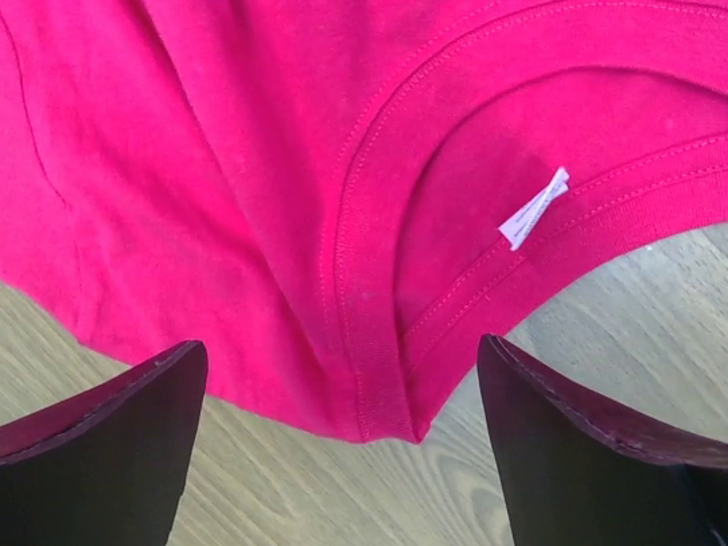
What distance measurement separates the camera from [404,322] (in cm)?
19.2

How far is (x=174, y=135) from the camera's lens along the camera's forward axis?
0.612ft

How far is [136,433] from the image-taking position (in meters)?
0.10

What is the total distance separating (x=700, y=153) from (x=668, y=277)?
41 mm

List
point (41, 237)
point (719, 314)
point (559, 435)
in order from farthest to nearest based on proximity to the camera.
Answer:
point (41, 237), point (719, 314), point (559, 435)

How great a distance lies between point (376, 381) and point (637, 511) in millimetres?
130

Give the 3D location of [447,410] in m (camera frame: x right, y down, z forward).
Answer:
(0.032, 0.054, 0.206)

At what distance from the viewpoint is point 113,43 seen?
0.18m

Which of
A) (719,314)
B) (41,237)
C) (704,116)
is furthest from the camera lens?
(41,237)

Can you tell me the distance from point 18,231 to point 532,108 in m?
0.20

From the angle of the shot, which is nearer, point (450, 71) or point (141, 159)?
point (450, 71)

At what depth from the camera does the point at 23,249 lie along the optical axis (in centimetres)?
20.9

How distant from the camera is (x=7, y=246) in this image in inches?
8.25

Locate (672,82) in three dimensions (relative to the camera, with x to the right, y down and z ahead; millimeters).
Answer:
(90, -55, 155)

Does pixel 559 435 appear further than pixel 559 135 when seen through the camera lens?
No

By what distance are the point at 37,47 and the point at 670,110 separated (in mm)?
210

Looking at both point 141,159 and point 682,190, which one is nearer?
point 682,190

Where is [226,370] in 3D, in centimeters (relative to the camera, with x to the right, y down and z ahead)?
(-5.4, 3.9, 20.9)

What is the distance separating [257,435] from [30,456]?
0.16 meters

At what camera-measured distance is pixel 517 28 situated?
157 mm

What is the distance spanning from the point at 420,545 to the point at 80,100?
0.734ft

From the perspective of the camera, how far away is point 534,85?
0.16 meters

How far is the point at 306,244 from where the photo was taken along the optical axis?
0.602 feet
